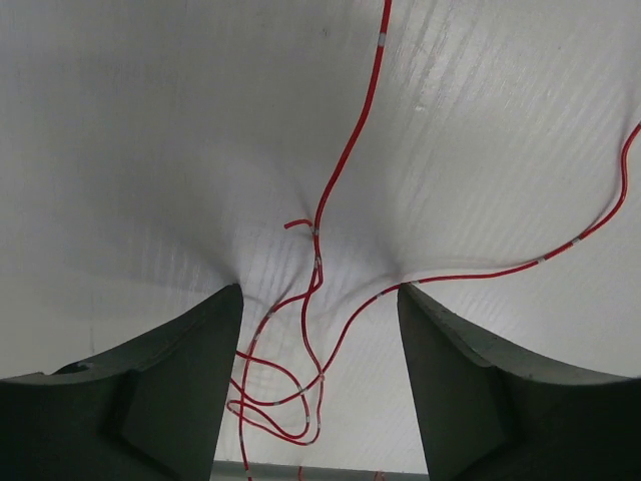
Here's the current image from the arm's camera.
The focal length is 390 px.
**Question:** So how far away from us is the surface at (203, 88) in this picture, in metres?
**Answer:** That's 0.104 m.

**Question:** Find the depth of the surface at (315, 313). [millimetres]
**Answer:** About 159 mm from the camera.

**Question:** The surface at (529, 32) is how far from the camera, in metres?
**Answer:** I'd say 0.103 m.

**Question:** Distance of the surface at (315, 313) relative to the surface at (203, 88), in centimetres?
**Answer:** Just about 9.3 cm.

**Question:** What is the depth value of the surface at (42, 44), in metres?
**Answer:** Estimated at 0.095 m.

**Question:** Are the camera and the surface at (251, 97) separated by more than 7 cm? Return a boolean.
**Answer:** true

